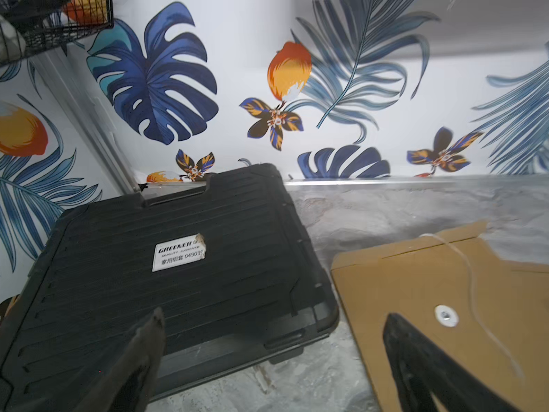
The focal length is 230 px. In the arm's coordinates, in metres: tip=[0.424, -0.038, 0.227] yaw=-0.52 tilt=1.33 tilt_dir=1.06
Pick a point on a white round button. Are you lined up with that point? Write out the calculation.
White round button: at (445, 314)
Going straight down, the gripper lands at: (281, 405)
Offset right in the picture ~ 0.213 m
Offset up in the picture ~ 0.097 m
Picture right, in the arm's axes = (cos(yaw), sin(yaw)) = (cos(-0.52), sin(-0.52)) = (0.868, -0.497)
Picture up, in the arm's axes = (-sin(yaw), cos(yaw)) = (0.497, 0.868)
Move = offset right * picture right + offset up * picture up = 0.213 * (0.868, -0.497) + 0.097 * (0.497, 0.868) = (0.233, -0.022) m
Goal = tip + move = (0.424, -0.038) + (0.233, -0.022) = (0.657, -0.060) m
Distance to move = sqrt(0.233**2 + (-0.022)**2) = 0.234 m
Lined up (within 0.02 m)? 0.234 >= 0.02, so no
